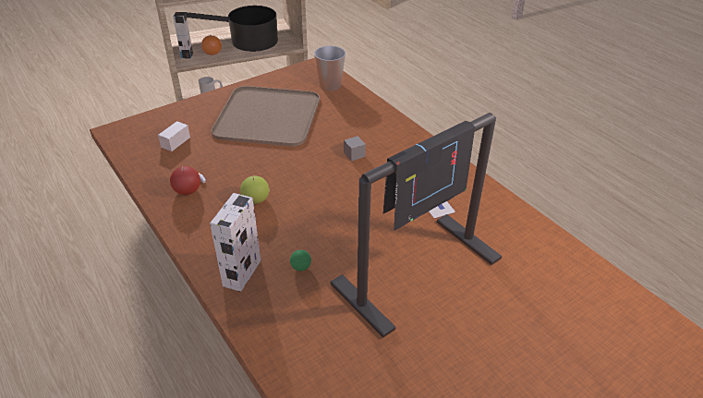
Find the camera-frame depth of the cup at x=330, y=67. About 1.66m
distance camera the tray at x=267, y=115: About 1.62m
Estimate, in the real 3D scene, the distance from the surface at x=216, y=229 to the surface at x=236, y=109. About 0.66m
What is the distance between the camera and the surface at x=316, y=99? About 1.68m
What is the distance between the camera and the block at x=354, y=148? About 1.45m
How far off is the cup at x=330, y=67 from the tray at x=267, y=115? About 0.22m
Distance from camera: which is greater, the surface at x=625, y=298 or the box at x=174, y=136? The box at x=174, y=136
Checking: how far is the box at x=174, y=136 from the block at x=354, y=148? About 0.45m
